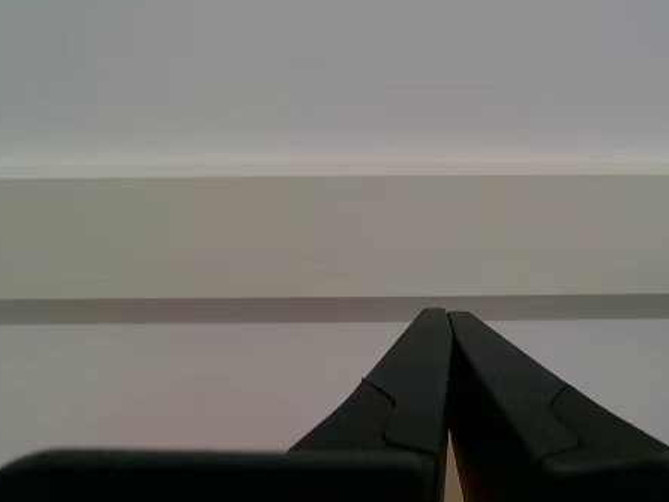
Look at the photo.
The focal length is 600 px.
From the camera, how far is pixel (572, 116)? Round it.
20 centimeters
Need depth of pixel (95, 173) from the camera. Round it.
28 centimeters
Find out if pixel (504, 66) is farther than 43 centimeters from the camera
Reply YES or NO.
NO
From where the camera is, is pixel (551, 177) the more distant one compared to pixel (90, 41)? Reply YES or NO.
NO
what is distance between pixel (605, 60) and pixel (551, 177)
Round it.
4 centimeters
